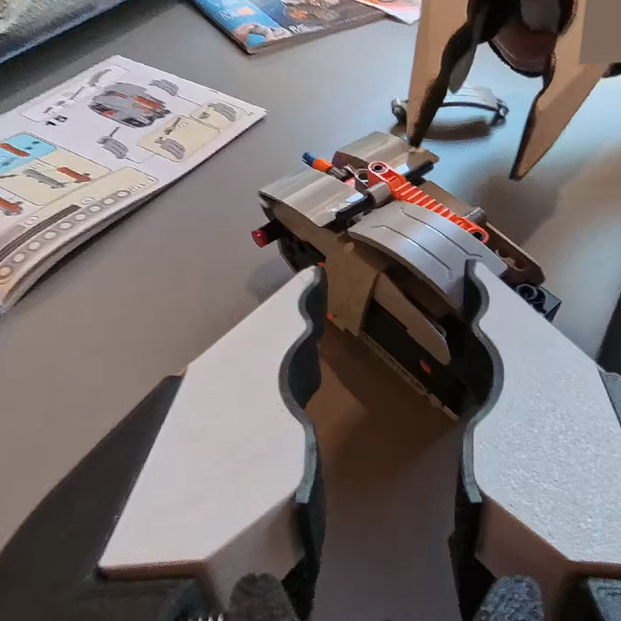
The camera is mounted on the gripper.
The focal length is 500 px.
The surface at [361, 366] has a depth from the camera of twenty-one centimetres.
The z-distance from the camera to the surface at [571, 149] is twenty-nine centimetres.
The actual distance between the surface at [282, 443] and the surface at [444, 462] is close to twelve centimetres.
The camera is separated from the surface at [516, 470] by seven centimetres.
Relative to the camera, the surface at [15, 160] sits at a depth of thirty centimetres.
Measured from the camera, the surface at [444, 462] is eighteen centimetres away.
From the viewpoint of this photo, the surface at [280, 462] is eight centimetres away.
